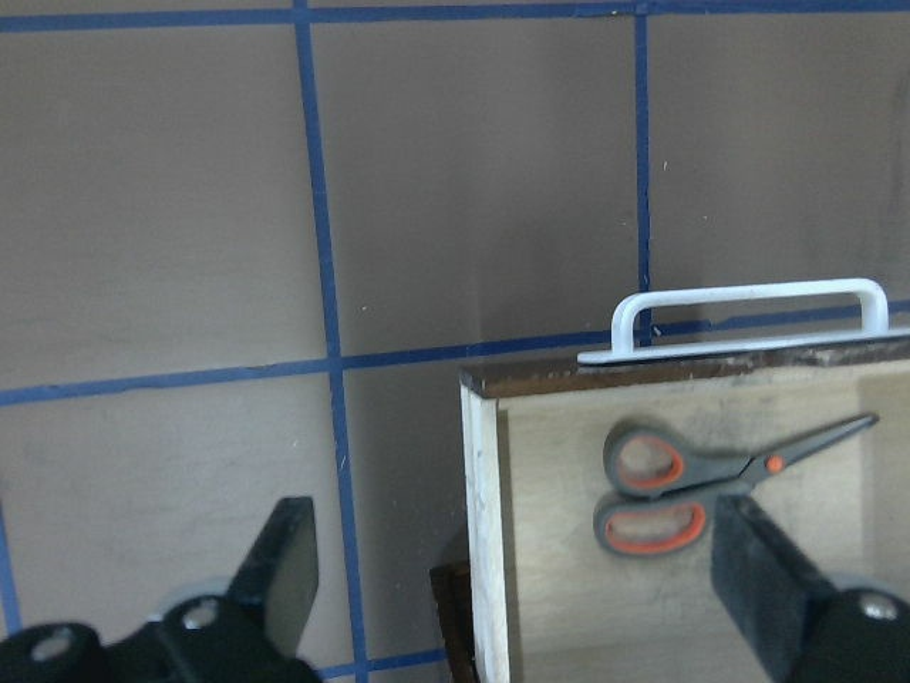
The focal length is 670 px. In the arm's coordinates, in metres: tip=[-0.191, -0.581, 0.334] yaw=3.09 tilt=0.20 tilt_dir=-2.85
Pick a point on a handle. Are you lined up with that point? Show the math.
Handle: at (873, 302)
Spot straight below the gripper: (408, 329)
Error right in the image ≈ 0.258 m
Error up in the image ≈ 0.025 m
Image right, in the arm's axes = (cos(yaw), sin(yaw)) = (cos(3.09), sin(3.09)) = (-0.999, 0.052)
Image up, in the arm's axes = (-sin(yaw), cos(yaw)) = (-0.052, -0.999)
Move = error right * image right + error up * image up = 0.258 * (-0.999, 0.052) + 0.025 * (-0.052, -0.999) = (-0.259, -0.012) m
Goal = tip + move = (-0.191, -0.581) + (-0.259, -0.012) = (-0.450, -0.593) m
Length of the move = sqrt((-0.259)^2 + (-0.012)^2) = 0.259 m
Lined up (within 0.02 m)? 0.259 >= 0.02, so no
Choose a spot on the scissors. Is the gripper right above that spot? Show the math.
Scissors: at (677, 483)
Spot straight below the gripper: (408, 329)
Error right in the image ≈ 0.148 m
Error up in the image ≈ -0.080 m
Image right, in the arm's axes = (cos(yaw), sin(yaw)) = (cos(3.09), sin(3.09)) = (-0.999, 0.052)
Image up, in the arm's axes = (-sin(yaw), cos(yaw)) = (-0.052, -0.999)
Move = error right * image right + error up * image up = 0.148 * (-0.999, 0.052) + (-0.080) * (-0.052, -0.999) = (-0.144, 0.088) m
Goal = tip + move = (-0.191, -0.581) + (-0.144, 0.088) = (-0.335, -0.493) m
Length of the move = sqrt((-0.144)^2 + 0.088^2) = 0.169 m
Lined up (within 0.02 m)? 0.169 >= 0.02, so no
